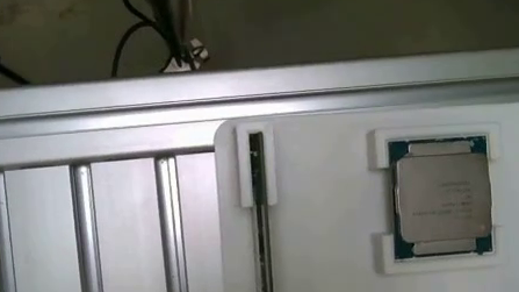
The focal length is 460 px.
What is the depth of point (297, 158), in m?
0.21
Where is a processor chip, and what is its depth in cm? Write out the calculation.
Pixel: (442, 198)
Edge pixels: (438, 140), (445, 253)
Apparent size = sqrt((445 - 438)^2 + (253 - 140)^2) = 113 px
Actual size ≈ 5.1 cm
Depth = focal length * actual size / apparent size = 460 * 5.1 / 113 = 20.8 cm
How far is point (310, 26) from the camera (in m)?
1.08
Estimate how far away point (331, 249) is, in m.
0.21
